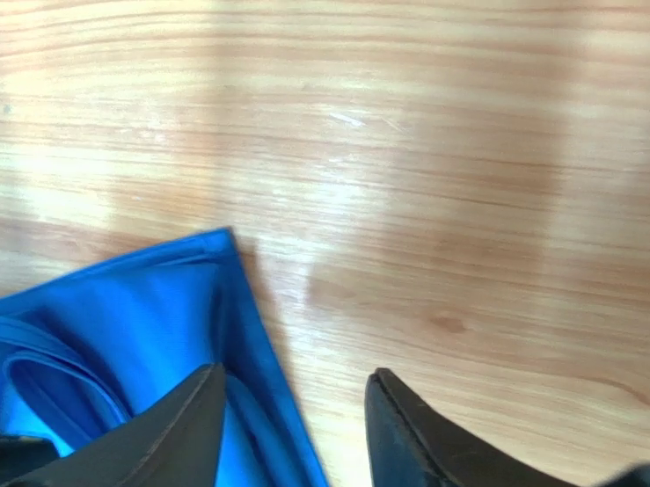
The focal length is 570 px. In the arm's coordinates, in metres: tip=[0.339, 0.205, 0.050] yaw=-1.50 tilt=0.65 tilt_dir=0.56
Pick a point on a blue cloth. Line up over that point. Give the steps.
Blue cloth: at (44, 363)
Where the gripper would land: (330, 335)
Offset right in the image ≈ -0.106 m
Offset up in the image ≈ -0.019 m
Image right, in the arm's axes = (cos(yaw), sin(yaw)) = (cos(-1.50), sin(-1.50)) = (0.071, -0.997)
Image up, in the arm's axes = (-sin(yaw), cos(yaw)) = (0.997, 0.071)
Move = offset right × image right + offset up × image up = -0.106 × (0.071, -0.997) + (-0.019) × (0.997, 0.071) = (-0.026, 0.104) m
Goal = tip + move = (0.339, 0.205) + (-0.026, 0.104) = (0.313, 0.309) m
Length of the move = √((-0.026)² + 0.104²) = 0.107 m
Lined up before the move (within 0.02 m)? 0.107 ≥ 0.02, so no
